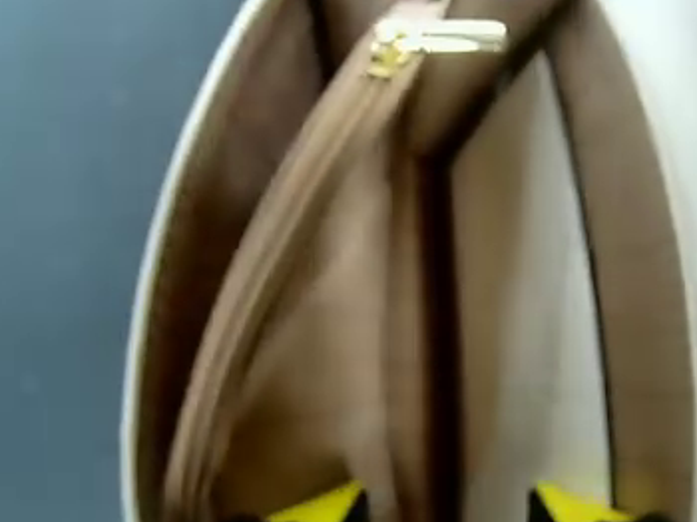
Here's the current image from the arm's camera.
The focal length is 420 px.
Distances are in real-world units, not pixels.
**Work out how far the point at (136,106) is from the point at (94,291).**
~0.083 m

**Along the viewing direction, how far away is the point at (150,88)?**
Its depth is about 0.173 m.

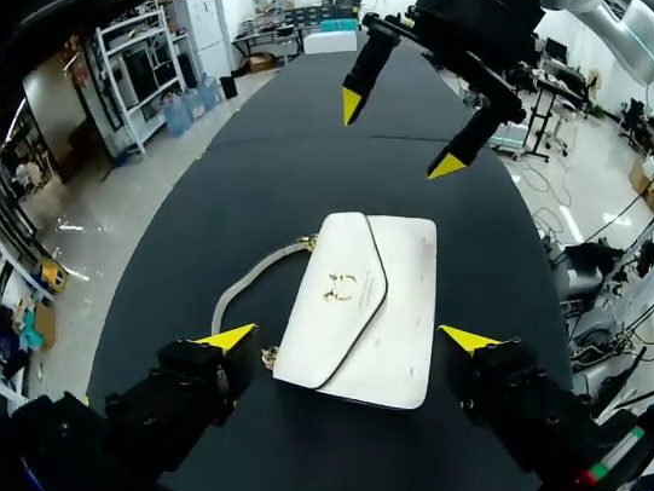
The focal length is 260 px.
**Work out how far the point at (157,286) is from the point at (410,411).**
~0.382 m

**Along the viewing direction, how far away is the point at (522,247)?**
Its depth is about 0.303 m.

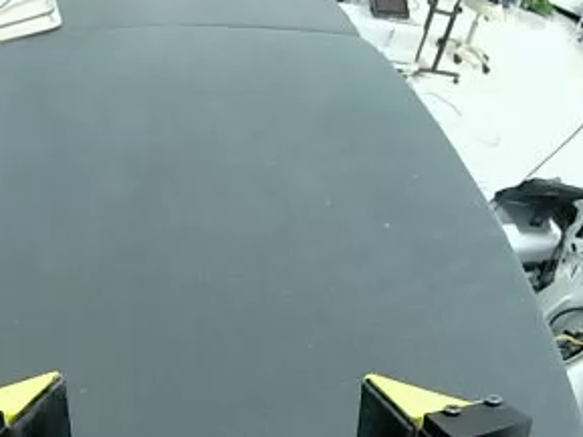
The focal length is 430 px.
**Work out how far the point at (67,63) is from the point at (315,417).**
~0.487 m

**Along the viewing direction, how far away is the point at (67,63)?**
Its depth is about 0.460 m.

